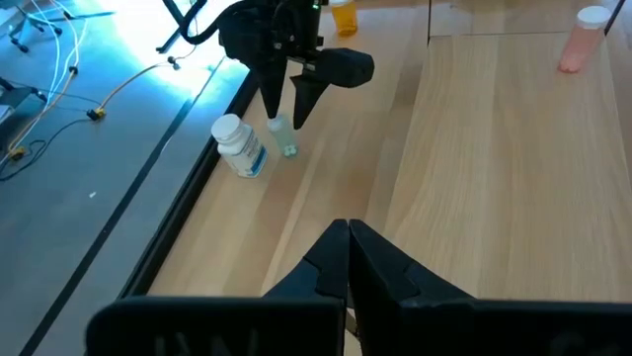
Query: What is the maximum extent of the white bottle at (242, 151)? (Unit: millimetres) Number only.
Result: 90
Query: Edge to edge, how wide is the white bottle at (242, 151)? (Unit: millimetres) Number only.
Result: 50
